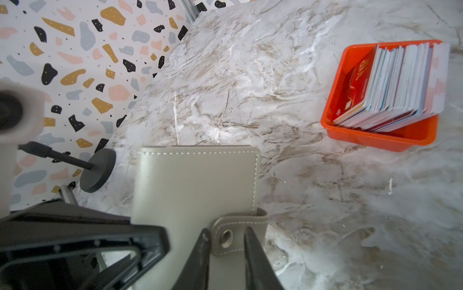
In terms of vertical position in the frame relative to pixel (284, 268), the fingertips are further up.
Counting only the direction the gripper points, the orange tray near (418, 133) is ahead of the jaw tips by 9.2 cm.
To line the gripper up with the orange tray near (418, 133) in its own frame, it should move 20.1 cm to the right and 2.0 cm up.
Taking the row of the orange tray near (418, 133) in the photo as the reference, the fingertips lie below it.
